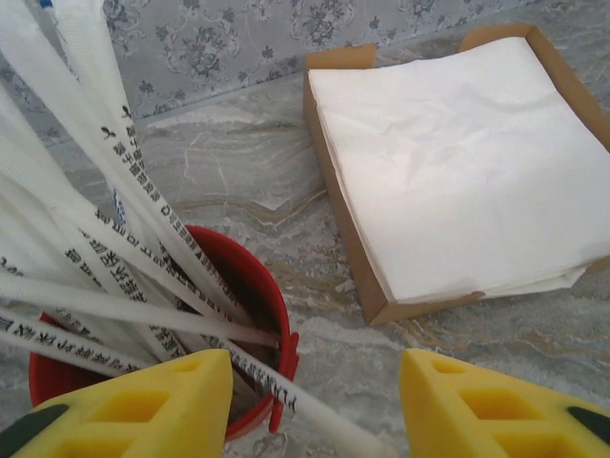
The range from the camera to the spot at (201, 35) is 31.2 centimetres.
The extra depth of the spot at (161, 78) over the spot at (440, 174) is 6.1 centimetres.
The distance from the camera to the spot at (330, 342) minus the distance to the spot at (71, 245) comes out to 12.1 centimetres.
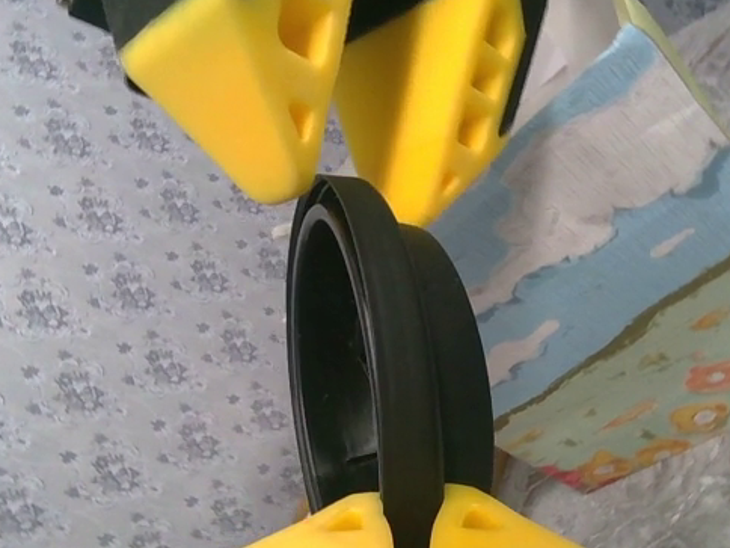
The range from the camera to the spot at (516, 337) is 30.0 centimetres.
The extra depth of the spot at (127, 110) over the spot at (278, 49) is 59.4 centimetres.
The distance from the camera to the spot at (350, 444) minus the distance to the spot at (423, 446) comes out to 9.4 centimetres.
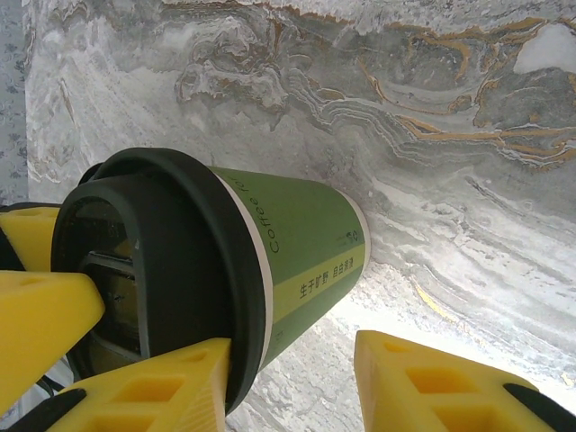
The range from the camera to the spot at (41, 21) is 38.0 centimetres.
The extra depth of the spot at (110, 120) over the spot at (306, 307) is 19.9 centimetres.
The distance from the camera to the spot at (547, 296) minus the distance to the spot at (442, 362) comes out to 6.8 centimetres.
